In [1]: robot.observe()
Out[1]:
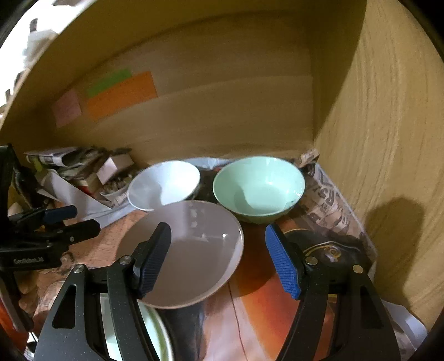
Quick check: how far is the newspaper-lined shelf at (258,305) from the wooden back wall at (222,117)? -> 31.6 centimetres
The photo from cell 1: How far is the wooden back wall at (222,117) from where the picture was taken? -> 32.0 centimetres
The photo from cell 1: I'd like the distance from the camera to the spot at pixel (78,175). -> 30.4 centimetres
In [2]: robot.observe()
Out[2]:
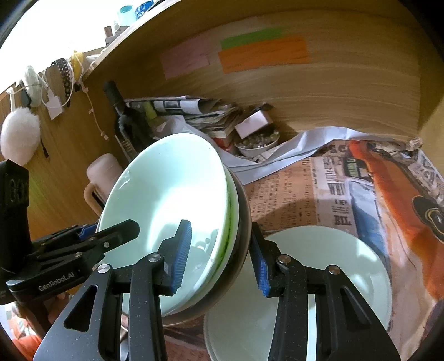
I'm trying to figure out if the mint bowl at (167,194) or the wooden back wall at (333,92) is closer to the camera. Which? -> the mint bowl
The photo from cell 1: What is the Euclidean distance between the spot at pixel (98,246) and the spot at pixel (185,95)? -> 33.9 centimetres
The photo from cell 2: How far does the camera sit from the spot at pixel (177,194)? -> 16.9 centimetres
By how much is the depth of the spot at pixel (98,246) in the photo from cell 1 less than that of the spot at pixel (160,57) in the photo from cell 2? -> 11.8 centimetres
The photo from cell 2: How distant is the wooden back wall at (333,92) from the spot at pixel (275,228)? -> 32.0 centimetres
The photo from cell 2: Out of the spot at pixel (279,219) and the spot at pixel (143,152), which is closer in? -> the spot at pixel (143,152)
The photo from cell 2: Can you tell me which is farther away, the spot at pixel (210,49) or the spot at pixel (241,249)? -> the spot at pixel (210,49)
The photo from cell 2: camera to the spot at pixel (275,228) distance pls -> 22.5 centimetres
